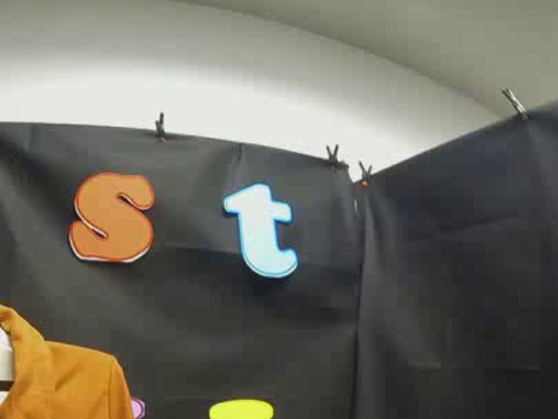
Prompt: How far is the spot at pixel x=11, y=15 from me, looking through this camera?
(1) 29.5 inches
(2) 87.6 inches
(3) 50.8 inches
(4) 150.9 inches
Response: 3

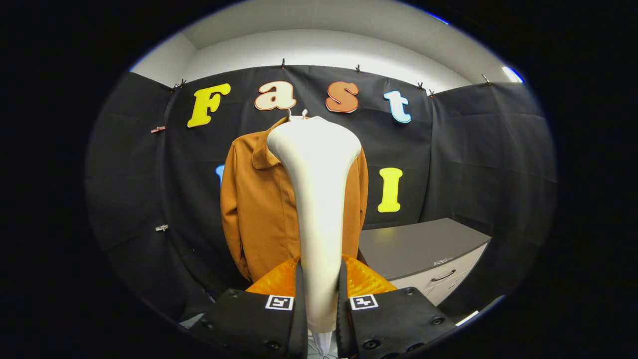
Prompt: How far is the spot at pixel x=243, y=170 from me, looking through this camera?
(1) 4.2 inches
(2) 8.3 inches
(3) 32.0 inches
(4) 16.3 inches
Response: 4

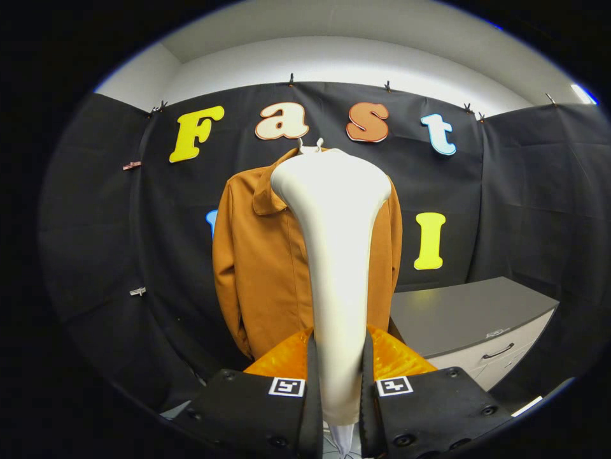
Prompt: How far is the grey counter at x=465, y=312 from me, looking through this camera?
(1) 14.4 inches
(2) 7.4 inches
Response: 1

